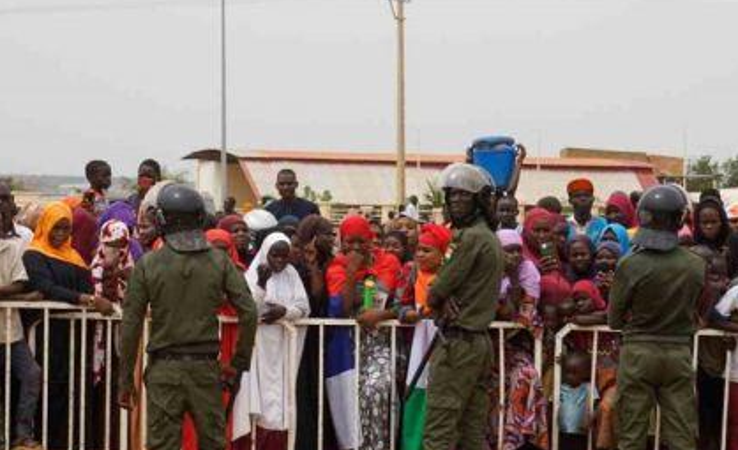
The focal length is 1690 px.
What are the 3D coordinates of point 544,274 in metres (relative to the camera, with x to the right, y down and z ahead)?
(1.20, 0.34, 11.59)

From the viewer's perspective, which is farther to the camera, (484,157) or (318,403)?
(484,157)

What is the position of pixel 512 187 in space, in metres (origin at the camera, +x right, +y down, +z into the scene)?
(1.27, -0.33, 15.02)

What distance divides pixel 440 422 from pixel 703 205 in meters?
3.57

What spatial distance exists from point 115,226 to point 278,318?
4.26ft

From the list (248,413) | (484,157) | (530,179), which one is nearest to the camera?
(248,413)

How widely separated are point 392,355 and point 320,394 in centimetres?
56

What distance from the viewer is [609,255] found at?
11539 mm

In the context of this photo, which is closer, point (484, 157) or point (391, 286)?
point (391, 286)

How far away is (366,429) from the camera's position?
11384 millimetres

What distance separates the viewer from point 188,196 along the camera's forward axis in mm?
9362

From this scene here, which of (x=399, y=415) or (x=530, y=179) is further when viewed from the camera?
(x=530, y=179)

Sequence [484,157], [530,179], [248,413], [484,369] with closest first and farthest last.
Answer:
1. [484,369]
2. [248,413]
3. [484,157]
4. [530,179]

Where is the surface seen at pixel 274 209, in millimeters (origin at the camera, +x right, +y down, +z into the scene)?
(-896, -151, 16059)

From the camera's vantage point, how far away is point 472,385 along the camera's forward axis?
9.60 metres

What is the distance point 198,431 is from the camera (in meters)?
9.37

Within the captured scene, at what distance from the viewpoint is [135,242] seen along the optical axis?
1220cm

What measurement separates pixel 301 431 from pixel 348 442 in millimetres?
353

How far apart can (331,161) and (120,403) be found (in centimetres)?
5347

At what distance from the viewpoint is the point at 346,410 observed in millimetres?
11510

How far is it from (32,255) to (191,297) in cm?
225

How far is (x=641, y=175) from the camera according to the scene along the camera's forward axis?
60.6 m

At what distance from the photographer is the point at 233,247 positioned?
38.8 feet
